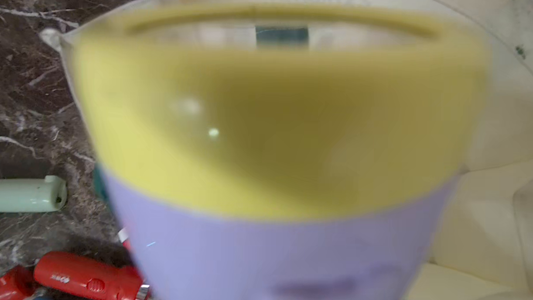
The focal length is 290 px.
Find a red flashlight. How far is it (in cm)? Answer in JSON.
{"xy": [73, 274], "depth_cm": 32.1}
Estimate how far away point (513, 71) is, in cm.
20.0
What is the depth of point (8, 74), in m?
0.381
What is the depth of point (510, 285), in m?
0.167
